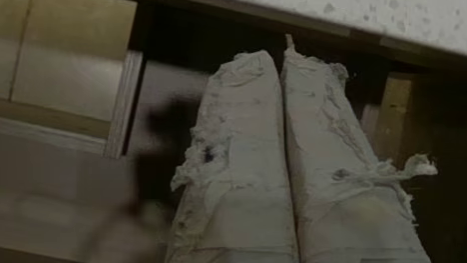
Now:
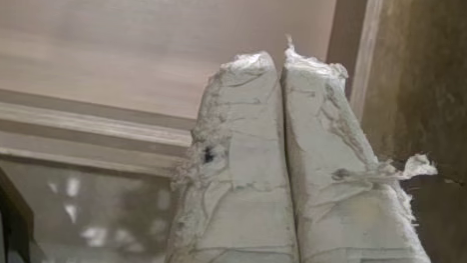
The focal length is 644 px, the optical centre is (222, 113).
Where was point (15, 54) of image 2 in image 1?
out of view
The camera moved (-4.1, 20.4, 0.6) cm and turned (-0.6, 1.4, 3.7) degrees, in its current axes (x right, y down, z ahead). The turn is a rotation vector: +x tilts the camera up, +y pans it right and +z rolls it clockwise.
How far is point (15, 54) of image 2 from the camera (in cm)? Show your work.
In image 1: out of view, so can't triangulate
Depth by eye ≈ 78.7 cm
